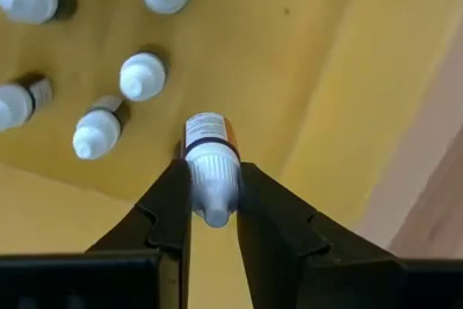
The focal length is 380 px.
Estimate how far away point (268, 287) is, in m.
0.074
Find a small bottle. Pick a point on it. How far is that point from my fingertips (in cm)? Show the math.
Where the fingertips would meet: pixel (223, 182), depth ≈ 11.0 cm
Small bottle: pixel (8, 106), depth ≈ 14.9 cm
Forward = object depth − fingertip depth = 14.9 − 11.0 = 3.9 cm
Right of the fingertips ≈ -8.2 cm
Down from the fingertips ≈ -2.3 cm
Distance = √(forward² + right² + down²) = √(3.9² + (-8.2)² + (-2.3)²) = 9.4 cm
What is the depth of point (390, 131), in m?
0.186
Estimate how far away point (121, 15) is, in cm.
17.5
